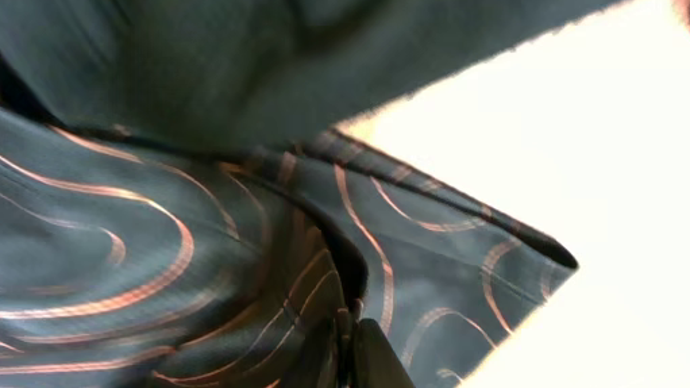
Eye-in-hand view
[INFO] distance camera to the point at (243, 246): 13.5 cm
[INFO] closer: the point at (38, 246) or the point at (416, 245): The point at (38, 246)
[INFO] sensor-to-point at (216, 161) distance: 12.2 cm
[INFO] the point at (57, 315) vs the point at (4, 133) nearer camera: The point at (4, 133)
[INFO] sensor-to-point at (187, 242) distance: 12.9 cm
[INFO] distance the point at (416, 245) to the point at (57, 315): 11.7 cm
